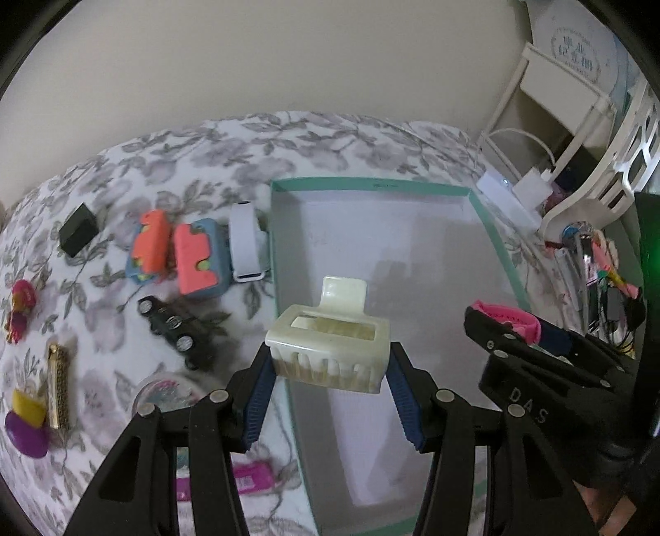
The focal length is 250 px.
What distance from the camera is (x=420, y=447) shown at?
0.064 meters

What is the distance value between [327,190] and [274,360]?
0.178 metres

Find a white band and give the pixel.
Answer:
(246, 241)

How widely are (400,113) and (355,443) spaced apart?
0.503 meters

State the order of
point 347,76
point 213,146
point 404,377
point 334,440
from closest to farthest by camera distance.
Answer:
point 404,377
point 334,440
point 213,146
point 347,76

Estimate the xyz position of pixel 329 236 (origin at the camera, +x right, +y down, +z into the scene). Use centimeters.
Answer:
(0.0, -4.3, 22.7)

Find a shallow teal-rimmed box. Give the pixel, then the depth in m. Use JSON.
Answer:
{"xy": [371, 182], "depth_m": 0.235}

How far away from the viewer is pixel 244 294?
19.4cm

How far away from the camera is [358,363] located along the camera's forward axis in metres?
0.101

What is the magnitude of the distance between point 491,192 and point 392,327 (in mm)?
273

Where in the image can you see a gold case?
(57, 382)

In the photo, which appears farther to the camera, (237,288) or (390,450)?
(237,288)

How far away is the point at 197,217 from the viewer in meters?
0.221

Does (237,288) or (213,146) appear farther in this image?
(213,146)

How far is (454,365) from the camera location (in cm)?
18.7

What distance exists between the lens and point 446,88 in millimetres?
340

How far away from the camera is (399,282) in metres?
0.215

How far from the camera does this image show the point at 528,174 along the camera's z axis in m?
0.242

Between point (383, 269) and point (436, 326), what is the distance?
0.222ft

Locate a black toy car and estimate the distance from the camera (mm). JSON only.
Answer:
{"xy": [177, 329], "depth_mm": 145}

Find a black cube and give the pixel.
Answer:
[78,234]

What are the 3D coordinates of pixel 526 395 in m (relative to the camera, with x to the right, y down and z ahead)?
(0.075, 0.043, 0.068)
